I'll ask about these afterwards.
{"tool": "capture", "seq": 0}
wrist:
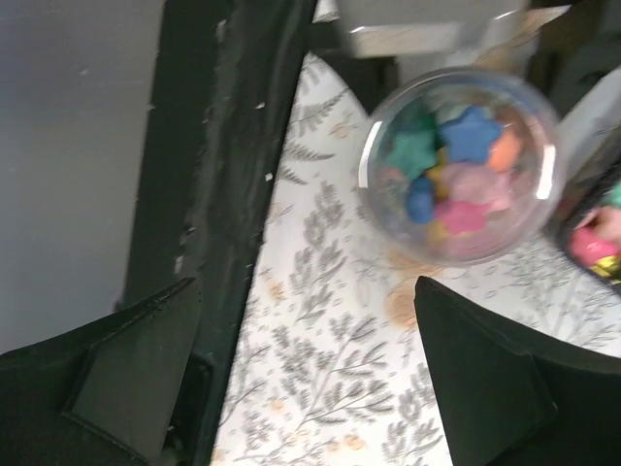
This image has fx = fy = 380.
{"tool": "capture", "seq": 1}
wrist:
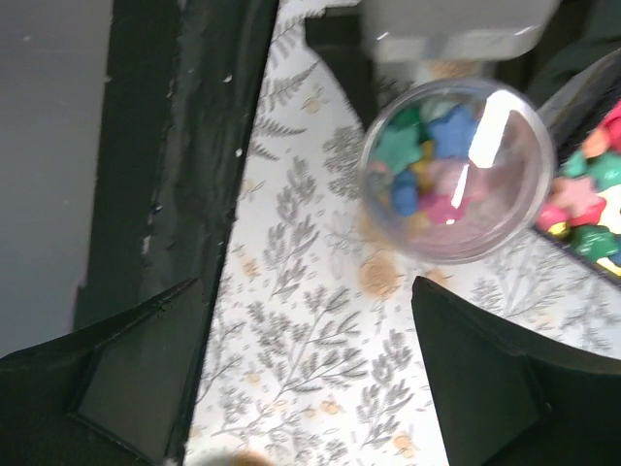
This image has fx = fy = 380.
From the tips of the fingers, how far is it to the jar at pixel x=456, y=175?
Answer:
8.3 cm
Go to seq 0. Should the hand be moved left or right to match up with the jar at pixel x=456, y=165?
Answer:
Right
